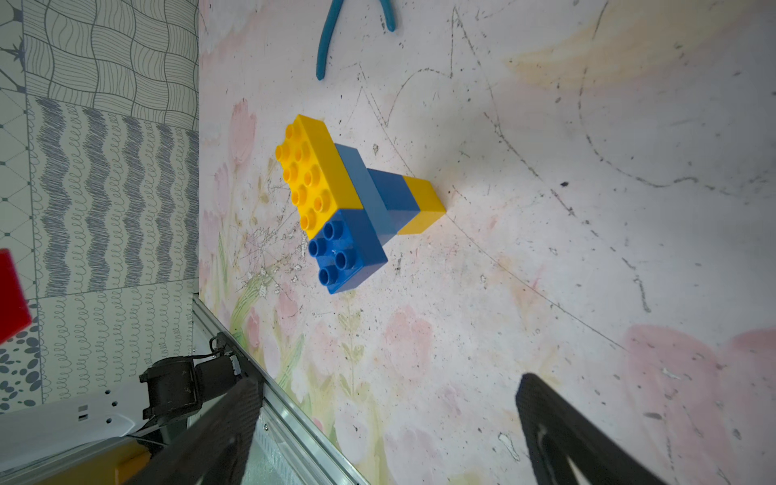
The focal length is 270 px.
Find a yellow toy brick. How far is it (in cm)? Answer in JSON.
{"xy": [316, 177], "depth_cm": 14.7}
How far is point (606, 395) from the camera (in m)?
0.162
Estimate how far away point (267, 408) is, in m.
0.455
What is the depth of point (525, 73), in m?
0.184
